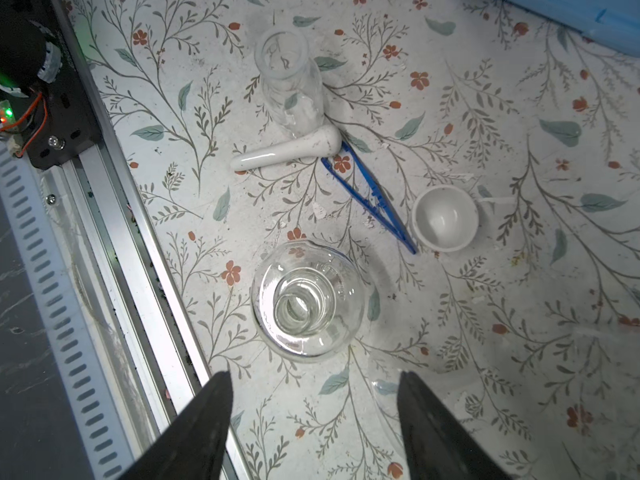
**Question:** Would someone who claims the small white bowl at pixel 446,217 lies left of the image centre be mistaken?
**Answer:** Yes.

**Question:** Would taping a card over the right half of the image leave the small white bowl at pixel 446,217 mostly uncovered?
**Answer:** No.

